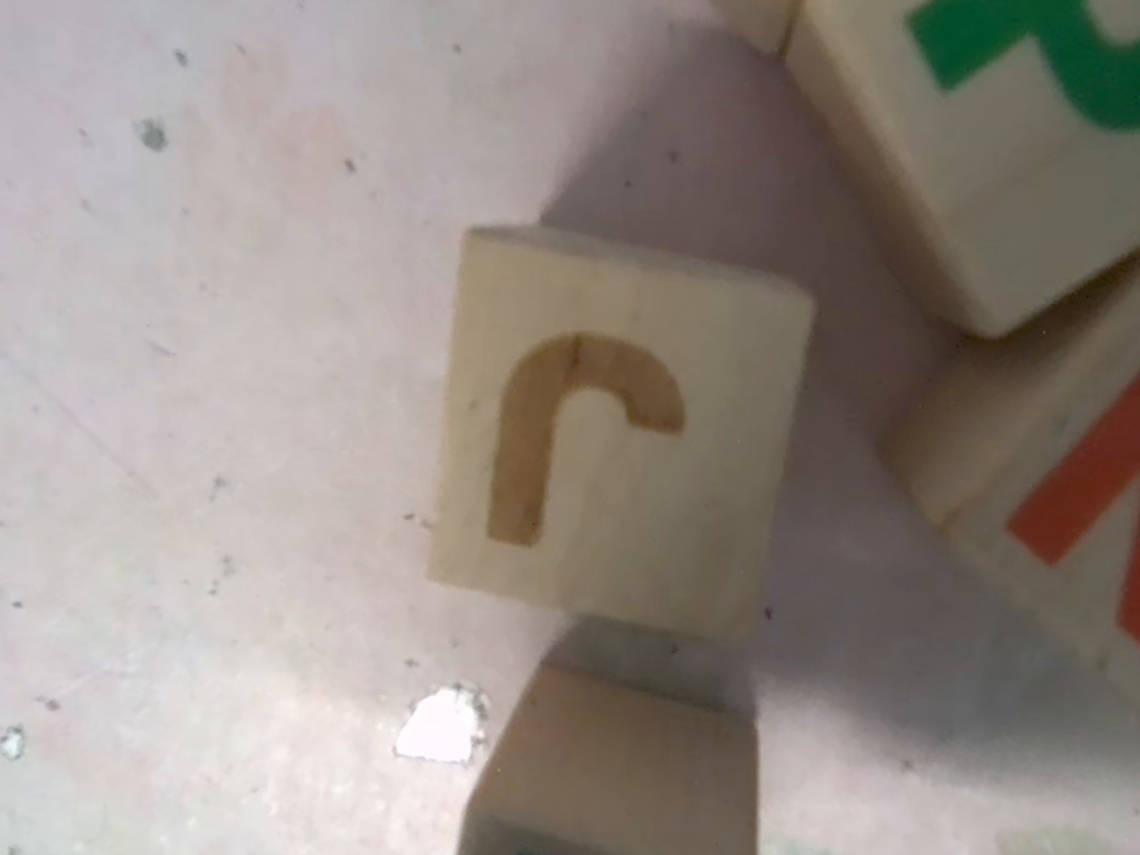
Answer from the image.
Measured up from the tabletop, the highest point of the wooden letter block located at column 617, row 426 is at 29 mm.
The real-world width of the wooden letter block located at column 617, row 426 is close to 29 mm.
